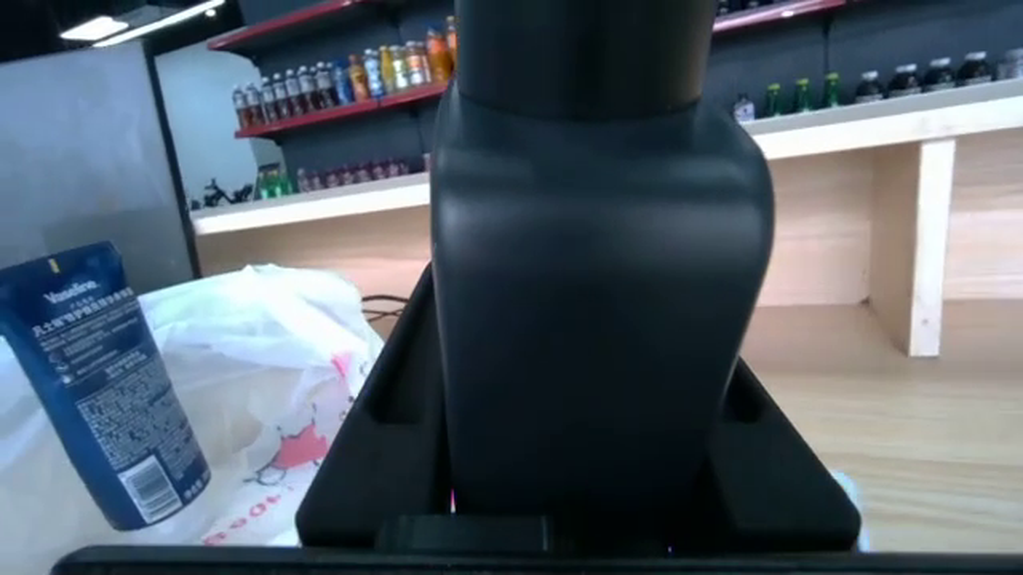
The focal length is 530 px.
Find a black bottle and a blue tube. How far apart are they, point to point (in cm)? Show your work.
Black bottle: at (600, 240), depth ≈ 5.2 cm
Blue tube: at (103, 398), depth ≈ 30.2 cm
Difference across the image ≈ 25.5 cm
Depth difference = 30.2 − 5.2 = 25.0 cm
Straight-line distance = √(difference across the image² + depth difference²) = √(25.5² + 25.0²) = 35.7 cm
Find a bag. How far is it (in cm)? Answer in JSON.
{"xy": [282, 345], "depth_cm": 41.7}
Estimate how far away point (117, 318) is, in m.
0.33
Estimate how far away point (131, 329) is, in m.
0.34
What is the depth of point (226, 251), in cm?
71.5
